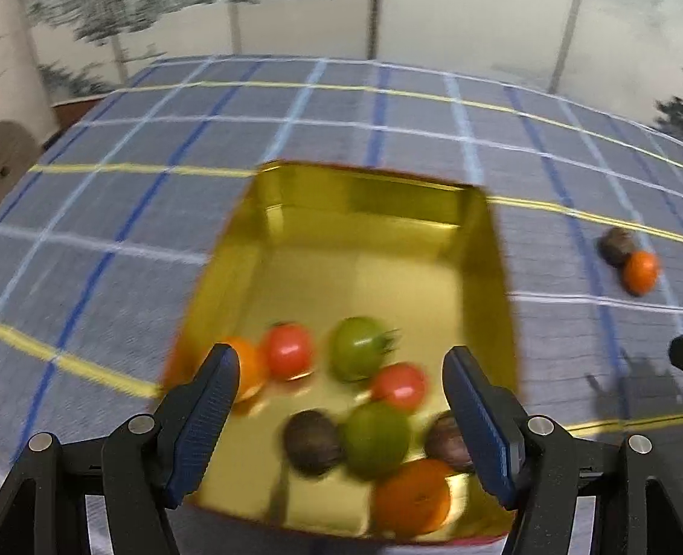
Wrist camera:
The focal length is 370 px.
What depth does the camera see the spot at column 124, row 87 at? 48.9 centimeters
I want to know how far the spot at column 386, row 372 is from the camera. 19.2 centimeters
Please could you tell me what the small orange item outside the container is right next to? A dark brown, roundish item
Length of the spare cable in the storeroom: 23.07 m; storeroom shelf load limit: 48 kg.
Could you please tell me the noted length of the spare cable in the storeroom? The spare cable's noted length is 23.07 m.
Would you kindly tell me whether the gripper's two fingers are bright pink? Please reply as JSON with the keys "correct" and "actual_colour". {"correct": false, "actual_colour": "black"}
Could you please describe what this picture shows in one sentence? A black two-fingered gripper is held over an open gold-coloured container of round red, green, orange and dark fruit- or vegetable-like items, on a grey checked cloth with blue, white and yellow lines.
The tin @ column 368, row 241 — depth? 28.4 centimeters
